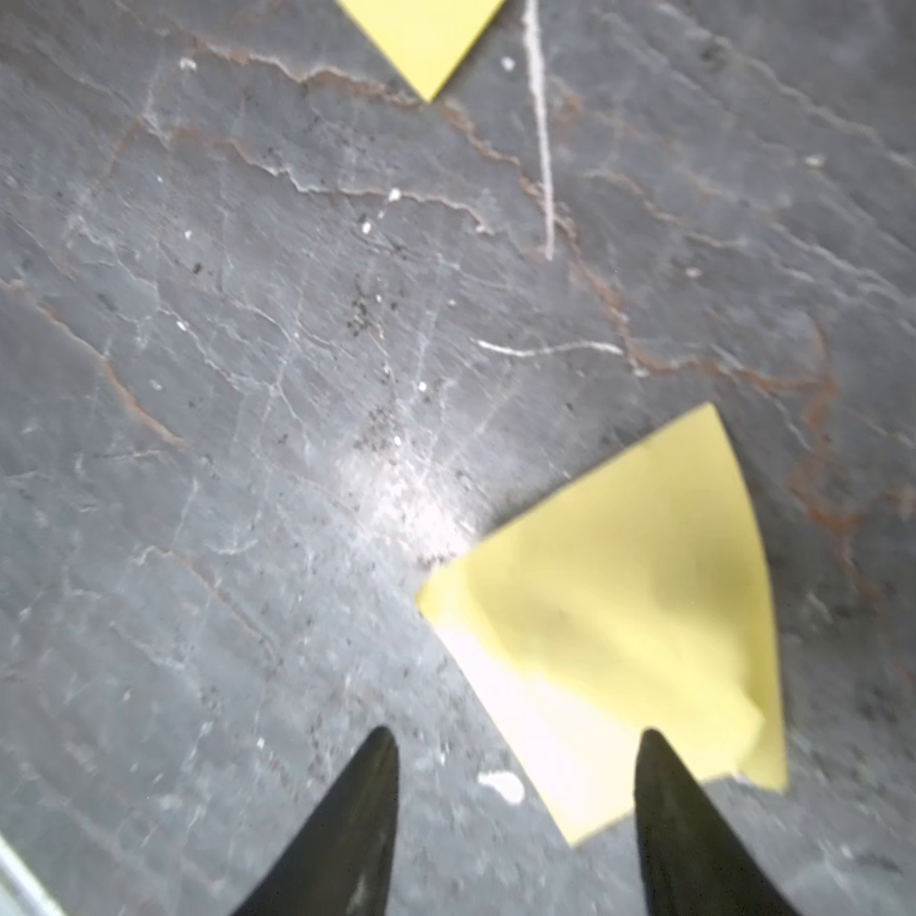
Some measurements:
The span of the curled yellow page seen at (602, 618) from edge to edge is 2.9in.
